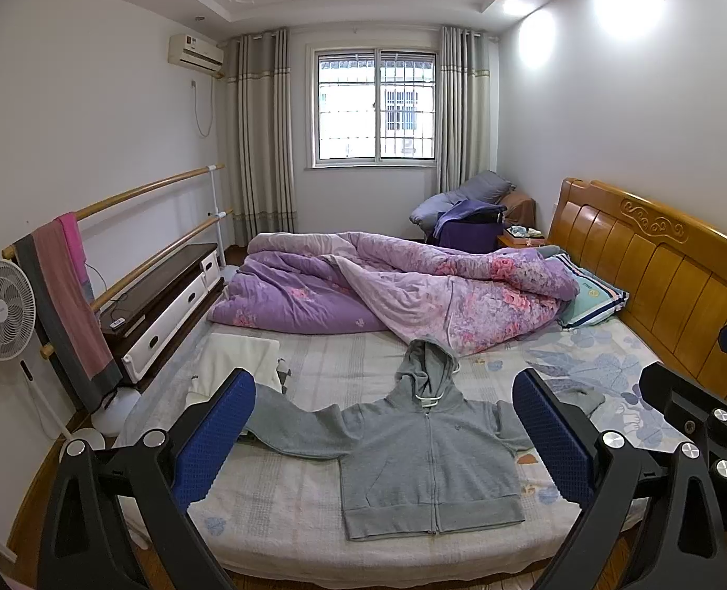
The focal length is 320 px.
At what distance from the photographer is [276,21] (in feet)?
7.524

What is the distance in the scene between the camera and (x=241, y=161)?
3276 millimetres

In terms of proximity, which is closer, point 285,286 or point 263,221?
point 285,286

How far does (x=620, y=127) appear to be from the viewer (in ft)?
3.824

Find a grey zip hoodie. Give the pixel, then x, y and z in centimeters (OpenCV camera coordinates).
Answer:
[426, 457], at (16.0, 43.5, 76.3)

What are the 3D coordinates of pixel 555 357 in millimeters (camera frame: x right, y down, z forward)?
(739, 252, 1069)

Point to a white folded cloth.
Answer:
[237, 362]

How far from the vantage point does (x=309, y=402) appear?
97.4 cm

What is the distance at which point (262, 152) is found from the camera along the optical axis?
3256mm

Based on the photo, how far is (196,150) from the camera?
2.783 m

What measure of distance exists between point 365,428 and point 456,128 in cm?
319.3

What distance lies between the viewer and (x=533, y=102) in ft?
7.049

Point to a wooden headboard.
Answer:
[662, 279]

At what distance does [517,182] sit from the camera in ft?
9.008

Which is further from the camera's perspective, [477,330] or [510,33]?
[510,33]

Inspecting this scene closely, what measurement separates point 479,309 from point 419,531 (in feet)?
2.844

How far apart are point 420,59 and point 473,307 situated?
10.269 feet

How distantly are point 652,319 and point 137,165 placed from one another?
11.005 ft

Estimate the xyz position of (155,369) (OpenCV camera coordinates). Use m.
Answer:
(-1.383, 0.508, 1.760)

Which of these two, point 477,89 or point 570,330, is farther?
point 477,89

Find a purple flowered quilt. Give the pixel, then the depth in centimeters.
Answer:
(395, 288), 133.1 centimeters
